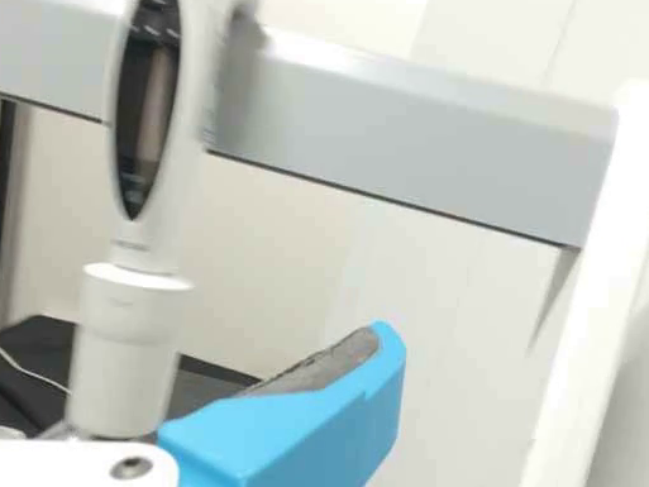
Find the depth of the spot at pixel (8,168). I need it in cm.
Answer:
114.8
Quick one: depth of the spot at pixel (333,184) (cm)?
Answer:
20.8
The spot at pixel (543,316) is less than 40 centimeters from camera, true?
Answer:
Yes.
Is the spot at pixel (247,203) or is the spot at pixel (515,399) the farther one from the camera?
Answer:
spot at pixel (247,203)
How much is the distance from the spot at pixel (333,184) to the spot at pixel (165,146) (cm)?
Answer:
6.2
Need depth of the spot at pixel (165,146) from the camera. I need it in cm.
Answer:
19.2
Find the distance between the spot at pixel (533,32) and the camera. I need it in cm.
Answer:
34.0
